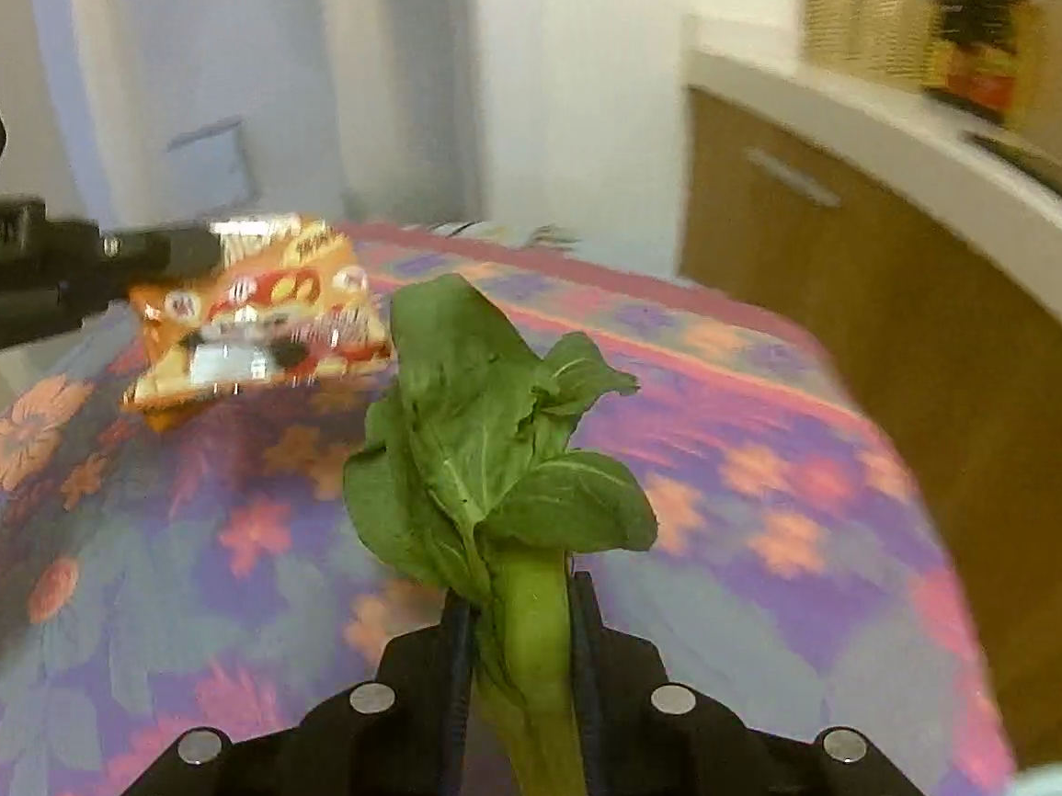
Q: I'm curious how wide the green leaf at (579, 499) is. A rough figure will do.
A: 2 centimetres.
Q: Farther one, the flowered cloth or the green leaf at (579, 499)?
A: The flowered cloth.
